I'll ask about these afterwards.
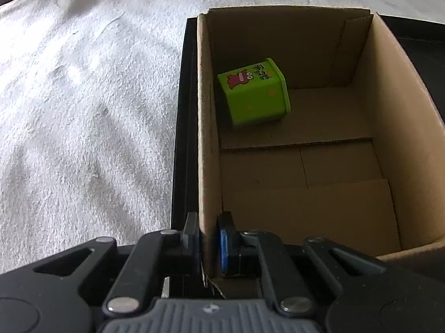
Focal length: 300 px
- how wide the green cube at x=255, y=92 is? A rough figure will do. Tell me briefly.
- The green cube at x=255, y=92: about 47 mm.
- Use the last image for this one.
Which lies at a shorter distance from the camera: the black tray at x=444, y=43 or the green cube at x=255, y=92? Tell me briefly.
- Looks like the green cube.
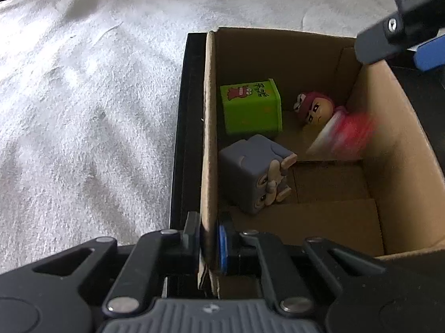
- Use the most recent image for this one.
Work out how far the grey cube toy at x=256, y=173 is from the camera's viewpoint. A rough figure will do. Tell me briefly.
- About 189 mm from the camera.
